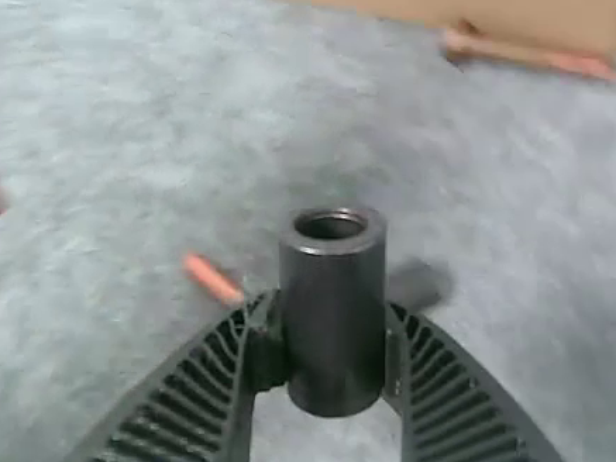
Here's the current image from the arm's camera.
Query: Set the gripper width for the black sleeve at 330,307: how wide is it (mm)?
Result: 18
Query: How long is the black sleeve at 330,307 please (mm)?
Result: 36
